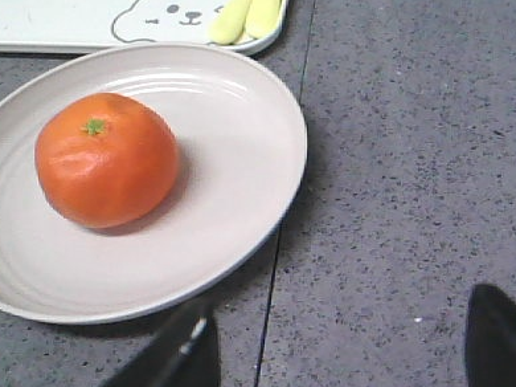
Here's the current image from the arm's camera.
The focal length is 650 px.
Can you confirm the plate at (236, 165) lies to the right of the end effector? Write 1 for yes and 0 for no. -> 0
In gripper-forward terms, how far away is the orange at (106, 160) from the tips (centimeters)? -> Close to 21 centimeters.
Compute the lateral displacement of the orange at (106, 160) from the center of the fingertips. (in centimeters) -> From here, 12 centimeters left.
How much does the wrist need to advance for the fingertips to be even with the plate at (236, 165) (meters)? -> Roughly 0.25 meters ahead of the tips.
